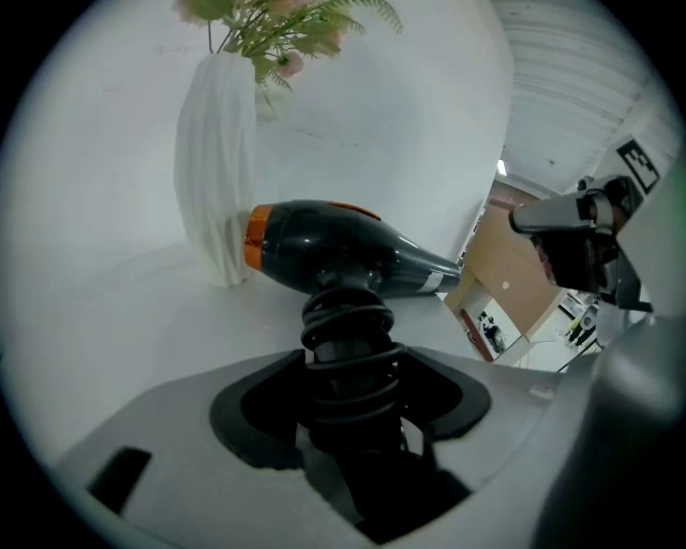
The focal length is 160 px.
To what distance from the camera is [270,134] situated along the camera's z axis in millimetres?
212

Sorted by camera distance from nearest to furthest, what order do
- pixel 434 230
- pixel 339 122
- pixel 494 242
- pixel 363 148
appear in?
pixel 339 122
pixel 363 148
pixel 434 230
pixel 494 242

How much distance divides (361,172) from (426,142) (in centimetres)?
28.5

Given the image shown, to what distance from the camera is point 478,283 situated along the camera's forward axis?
1176 mm

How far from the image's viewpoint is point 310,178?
0.977 feet

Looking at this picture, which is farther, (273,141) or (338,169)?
(338,169)

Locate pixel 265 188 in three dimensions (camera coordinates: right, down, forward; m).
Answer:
(-0.147, -0.157, 0.261)

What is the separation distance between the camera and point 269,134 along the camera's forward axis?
0.211 meters

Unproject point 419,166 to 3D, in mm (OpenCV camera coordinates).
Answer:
(244, -351, 448)

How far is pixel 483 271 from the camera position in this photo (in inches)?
41.93

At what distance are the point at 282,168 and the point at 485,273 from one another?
4.820 ft

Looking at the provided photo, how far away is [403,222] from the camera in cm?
55.7

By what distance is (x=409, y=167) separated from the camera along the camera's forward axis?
1.412ft

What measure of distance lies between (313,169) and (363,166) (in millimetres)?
133

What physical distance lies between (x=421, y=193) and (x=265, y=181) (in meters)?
0.523

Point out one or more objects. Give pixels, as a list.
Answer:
- white ribbed vase [220,162]

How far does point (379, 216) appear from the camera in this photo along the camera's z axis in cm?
47.1

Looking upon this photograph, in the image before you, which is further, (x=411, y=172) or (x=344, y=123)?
(x=411, y=172)
